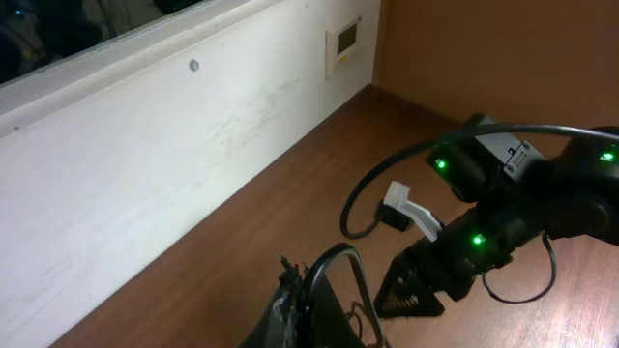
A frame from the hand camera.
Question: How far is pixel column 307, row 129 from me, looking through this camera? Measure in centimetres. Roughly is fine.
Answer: roughly 88 centimetres

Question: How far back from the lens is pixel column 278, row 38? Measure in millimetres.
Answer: roughly 625 millimetres

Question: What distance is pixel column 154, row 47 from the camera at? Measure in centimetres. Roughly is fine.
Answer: roughly 44 centimetres

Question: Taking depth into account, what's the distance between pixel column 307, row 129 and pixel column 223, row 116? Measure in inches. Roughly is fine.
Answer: roughly 12 inches

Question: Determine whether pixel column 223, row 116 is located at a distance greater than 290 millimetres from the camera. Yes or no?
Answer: yes

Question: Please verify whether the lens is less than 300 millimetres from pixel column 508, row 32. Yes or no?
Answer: no

